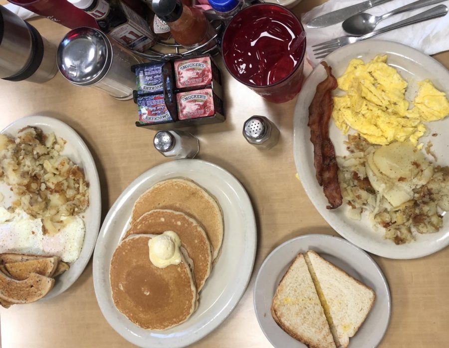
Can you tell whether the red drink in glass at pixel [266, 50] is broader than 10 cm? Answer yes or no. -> No.
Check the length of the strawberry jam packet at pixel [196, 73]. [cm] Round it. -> 5 cm.
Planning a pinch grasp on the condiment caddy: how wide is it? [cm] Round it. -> 10 cm.
